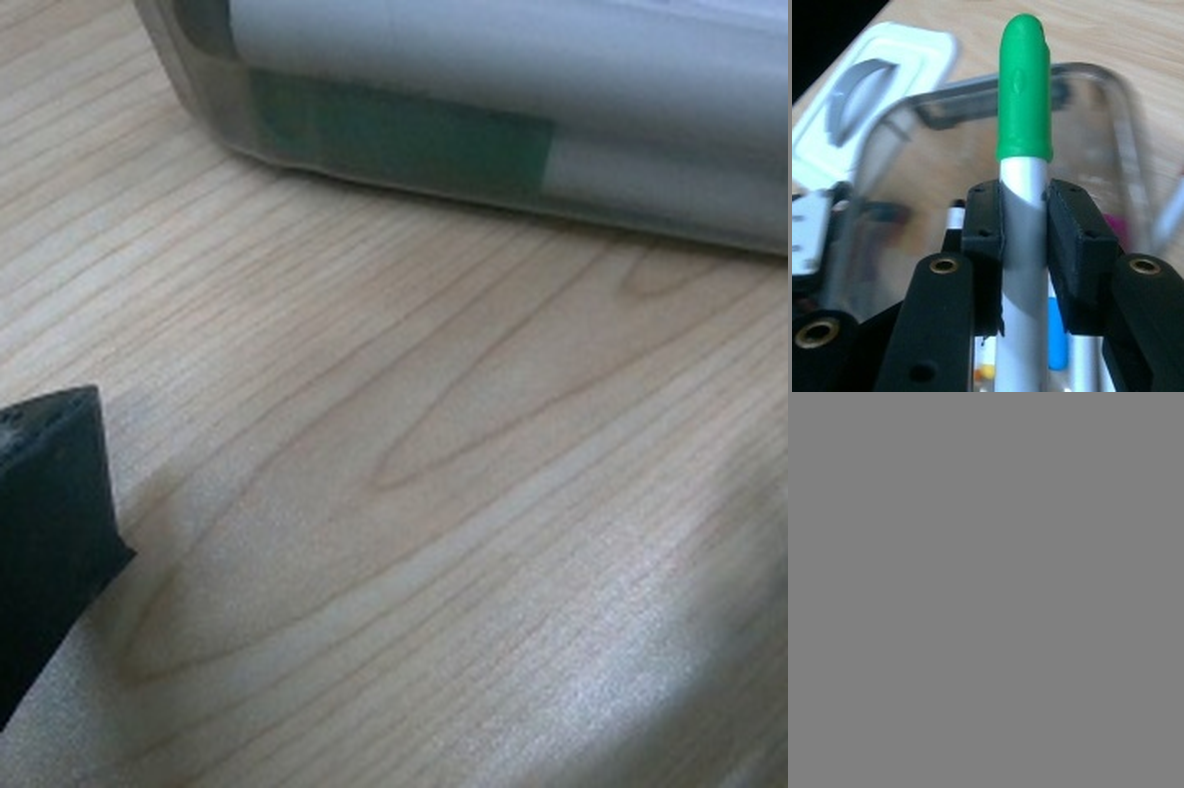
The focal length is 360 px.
The Euclidean distance from the green cap located at (1022, 90) to the spot at (928, 222) measures 250 millimeters.
The spot at (1078, 195) is at a depth of 92 millimeters.
The green cap located at (1022, 90) is at a depth of 107 millimeters.
In this image, the depth of the spot at (1083, 87) is roughly 193 millimeters.
Straight-line distance, the spot at (956, 295) to the spot at (1078, 195): 44 millimeters.
From where the picture was taken, the spot at (928, 222) is about 341 millimeters away.
The scene depth at the spot at (982, 225) is 81 millimeters.
The spot at (849, 249) and the spot at (956, 295) differ in depth, and the closer of them is the spot at (956, 295).
